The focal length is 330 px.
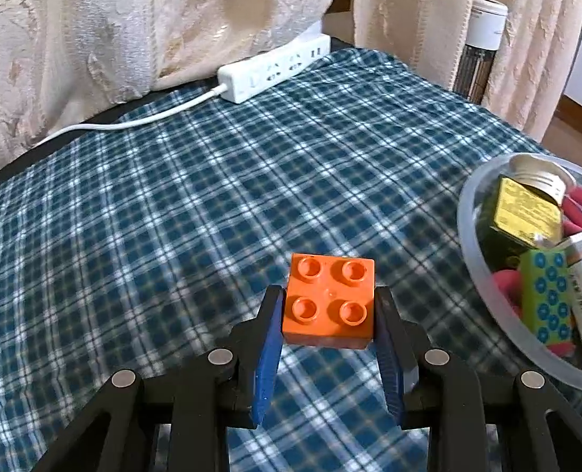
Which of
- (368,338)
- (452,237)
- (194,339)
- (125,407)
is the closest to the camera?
(125,407)

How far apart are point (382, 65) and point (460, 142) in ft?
0.674

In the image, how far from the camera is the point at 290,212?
25.4 centimetres

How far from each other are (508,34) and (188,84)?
769 millimetres

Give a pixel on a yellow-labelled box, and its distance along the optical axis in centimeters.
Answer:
(524, 214), 18.8 centimeters

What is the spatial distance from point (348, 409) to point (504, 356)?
0.105 metres

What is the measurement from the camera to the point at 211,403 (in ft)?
0.219

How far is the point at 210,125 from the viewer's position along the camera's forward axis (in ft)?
1.130

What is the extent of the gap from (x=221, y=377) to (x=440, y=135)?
31.7cm

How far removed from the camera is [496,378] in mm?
68

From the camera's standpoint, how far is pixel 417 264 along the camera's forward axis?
216 mm

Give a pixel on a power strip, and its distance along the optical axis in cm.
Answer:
[272, 76], 38.4 cm

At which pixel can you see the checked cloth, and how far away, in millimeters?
(166,222), 256 millimeters

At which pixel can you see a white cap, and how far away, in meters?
(538,171), 0.197 meters

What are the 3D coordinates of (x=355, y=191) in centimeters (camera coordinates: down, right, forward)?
(-3.6, 5.3, 26.2)

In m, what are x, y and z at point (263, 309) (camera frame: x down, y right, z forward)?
(0.024, -0.009, 0.106)

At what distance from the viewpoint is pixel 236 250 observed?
0.235 m

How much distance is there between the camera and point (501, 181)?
0.207 meters

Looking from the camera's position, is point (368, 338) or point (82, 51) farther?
point (82, 51)

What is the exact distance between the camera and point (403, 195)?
0.255 metres

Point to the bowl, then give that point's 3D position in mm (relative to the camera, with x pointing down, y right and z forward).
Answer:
(471,222), at (-8, 120, 194)

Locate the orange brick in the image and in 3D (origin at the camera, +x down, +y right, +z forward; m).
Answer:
(329, 301), at (0.023, 0.013, 0.111)
